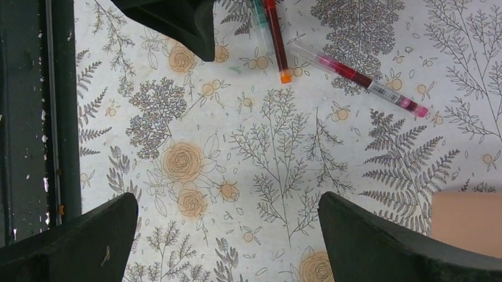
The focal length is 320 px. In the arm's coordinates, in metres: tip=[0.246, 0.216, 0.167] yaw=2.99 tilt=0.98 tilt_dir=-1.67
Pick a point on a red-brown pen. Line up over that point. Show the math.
Red-brown pen: pixel (283, 57)
Where the gripper would land: (243, 196)
Error right in the picture ~ 0.042 m
Error up in the picture ~ 0.135 m
Picture right, in the arm's axes = (cos(yaw), sin(yaw)) = (cos(2.99), sin(2.99)) = (-0.989, 0.151)
Picture up, in the arm's axes = (-sin(yaw), cos(yaw)) = (-0.151, -0.989)
Move = error right * picture right + error up * picture up = 0.042 * (-0.989, 0.151) + 0.135 * (-0.151, -0.989) = (-0.062, -0.127) m
Goal = tip + move = (0.246, 0.216) + (-0.062, -0.127) = (0.184, 0.089) m
Length of the move = sqrt((-0.062)**2 + (-0.127)**2) = 0.141 m
Lined up to begin with (within 0.02 m)? 0.141 >= 0.02, so no
